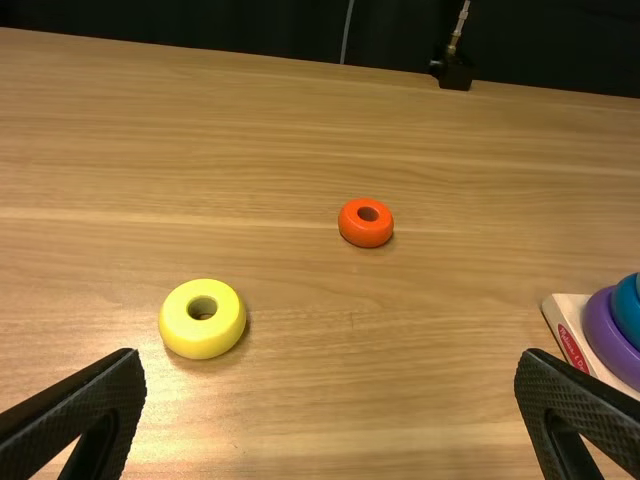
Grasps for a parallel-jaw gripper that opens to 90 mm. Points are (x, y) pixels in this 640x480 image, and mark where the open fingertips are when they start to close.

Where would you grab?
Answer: [[140, 337], [263, 315]]

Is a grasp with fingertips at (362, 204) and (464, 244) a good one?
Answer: No

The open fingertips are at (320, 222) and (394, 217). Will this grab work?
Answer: Yes

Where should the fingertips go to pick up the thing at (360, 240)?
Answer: [[325, 218], [402, 240]]

